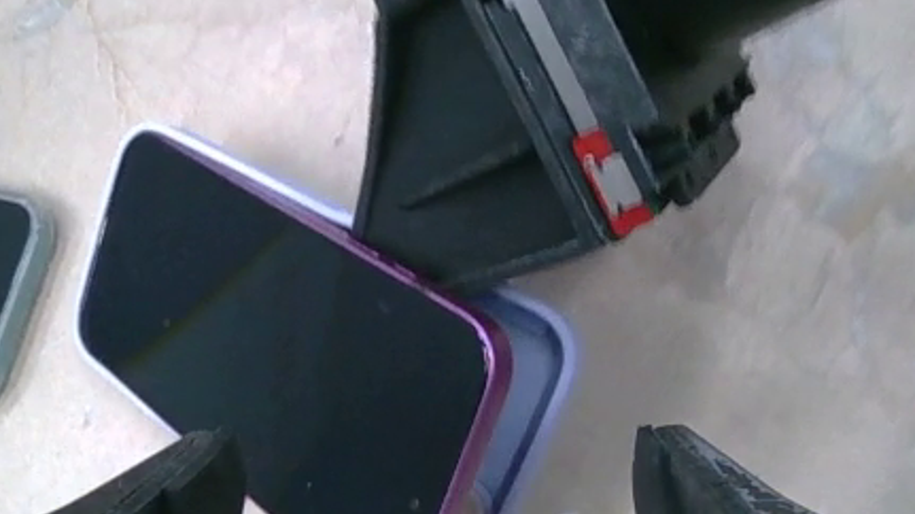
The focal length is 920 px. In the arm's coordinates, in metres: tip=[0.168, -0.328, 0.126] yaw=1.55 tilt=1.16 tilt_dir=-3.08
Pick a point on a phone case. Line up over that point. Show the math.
Phone case: pixel (41, 243)
Where the gripper would land: (516, 496)
Gap right in the image ~ -0.158 m
Gap up in the image ~ 0.086 m
Image right, in the arm's axes = (cos(yaw), sin(yaw)) = (cos(1.55), sin(1.55)) = (0.021, 1.000)
Image up, in the arm's axes = (-sin(yaw), cos(yaw)) = (-1.000, 0.021)
Move = gap right * image right + gap up * image up = -0.158 * (0.021, 1.000) + 0.086 * (-1.000, 0.021) = (-0.089, -0.156) m
Target = tip + move = (0.168, -0.328) + (-0.089, -0.156) = (0.079, -0.484) m
Distance to move = sqrt((-0.089)**2 + (-0.156)**2) = 0.180 m
Already lined up (within 0.02 m)? 0.180 >= 0.02, so no
